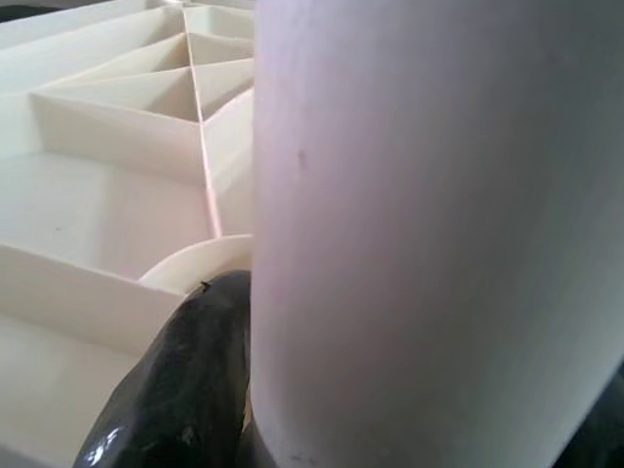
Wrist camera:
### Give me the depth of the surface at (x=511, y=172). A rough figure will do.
4 cm.

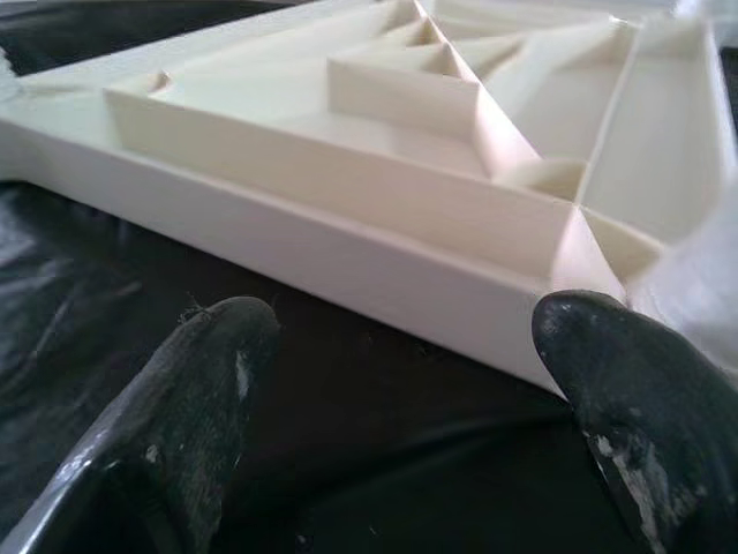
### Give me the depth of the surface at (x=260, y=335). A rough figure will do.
9 cm.

